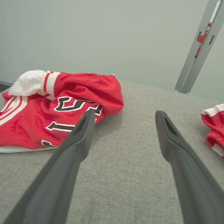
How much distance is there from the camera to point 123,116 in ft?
0.90

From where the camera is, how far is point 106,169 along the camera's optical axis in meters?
0.19

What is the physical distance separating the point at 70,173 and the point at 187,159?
5.4 cm

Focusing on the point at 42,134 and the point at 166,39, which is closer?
the point at 42,134

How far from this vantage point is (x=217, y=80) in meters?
0.64

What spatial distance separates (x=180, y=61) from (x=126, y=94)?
422 millimetres

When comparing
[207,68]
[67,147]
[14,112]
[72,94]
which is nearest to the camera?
[67,147]

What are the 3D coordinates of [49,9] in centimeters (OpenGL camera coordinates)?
(-25.8, 42.0, -61.1)

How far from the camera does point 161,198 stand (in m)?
0.17

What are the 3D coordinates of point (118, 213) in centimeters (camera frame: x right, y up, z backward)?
(0.7, -10.5, -15.7)

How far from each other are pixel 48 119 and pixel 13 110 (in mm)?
66

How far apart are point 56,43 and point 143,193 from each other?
71.2 cm

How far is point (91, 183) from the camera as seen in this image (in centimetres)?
17.8

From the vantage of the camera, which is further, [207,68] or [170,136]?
[207,68]

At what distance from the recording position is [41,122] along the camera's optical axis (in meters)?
0.20

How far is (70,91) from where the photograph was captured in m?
0.20

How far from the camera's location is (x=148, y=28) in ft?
1.90

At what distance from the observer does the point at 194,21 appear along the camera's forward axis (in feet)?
1.75

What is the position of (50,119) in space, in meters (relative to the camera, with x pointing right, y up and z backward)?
(-0.077, -0.009, -0.196)

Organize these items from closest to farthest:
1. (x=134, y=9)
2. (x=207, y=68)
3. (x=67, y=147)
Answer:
1. (x=67, y=147)
2. (x=134, y=9)
3. (x=207, y=68)

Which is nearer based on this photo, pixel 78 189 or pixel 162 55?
pixel 78 189

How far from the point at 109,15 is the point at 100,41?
0.11 m

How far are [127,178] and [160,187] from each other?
4.0cm
